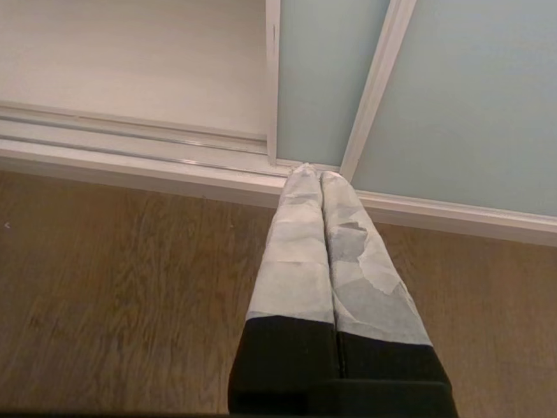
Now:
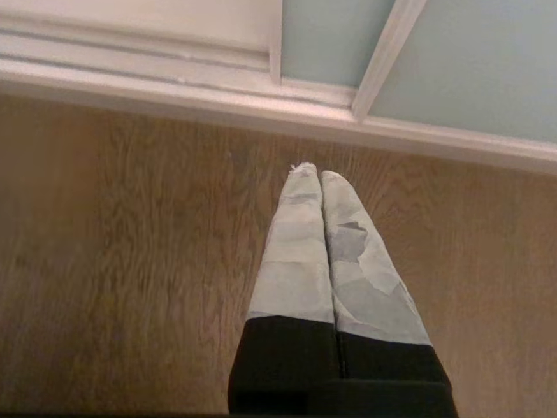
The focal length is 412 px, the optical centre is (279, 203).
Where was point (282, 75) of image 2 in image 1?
[277, 156]
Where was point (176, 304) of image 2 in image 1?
[178, 362]
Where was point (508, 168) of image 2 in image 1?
[477, 236]
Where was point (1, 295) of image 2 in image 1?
[12, 354]
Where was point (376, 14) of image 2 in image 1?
[350, 105]
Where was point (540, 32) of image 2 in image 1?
[474, 114]
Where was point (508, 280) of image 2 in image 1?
[489, 338]
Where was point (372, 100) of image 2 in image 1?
[352, 175]
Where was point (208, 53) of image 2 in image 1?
[215, 141]
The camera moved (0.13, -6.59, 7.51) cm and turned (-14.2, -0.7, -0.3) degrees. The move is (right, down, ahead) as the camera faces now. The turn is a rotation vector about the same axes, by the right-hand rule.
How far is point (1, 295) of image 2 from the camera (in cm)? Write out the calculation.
In image 1: (12, 354)
Lens distortion: small
Without the rotation = (12, 354) rotated by (14.2, 0.7, 0.3) degrees = (33, 244)
Shift in y = 244 − 295 = -51 px
Pixels from centre = 244 − 203 = 41 px
Depth = (focal length × move down − pixels from centre × move ahead) ÷ shift = (412 × (-6.59) − 41 × 7.51) ÷ (-51) = (-2715.08 − 307.91) ÷ (-51) = -3022.99 ÷ (-51) = 59.3 cm
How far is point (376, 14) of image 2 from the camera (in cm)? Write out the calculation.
In image 1: (350, 105)
Lens distortion: small
Without the rotation = (350, 105) rotated by (14.2, 0.7, 0.3) degrees = (363, -12)
Shift in y = -12 − 14 = -26 px
Pixels from centre = -12 − 203 = -215 px
Depth = (focal length × move down − pixels from centre × move ahead) ÷ shift = (412 × (-6.59) − (-215) × 7.51) ÷ (-26) = (-2715.08 − (-1614.65)) ÷ (-26) = -1100.43 ÷ (-26) = 42.3 cm
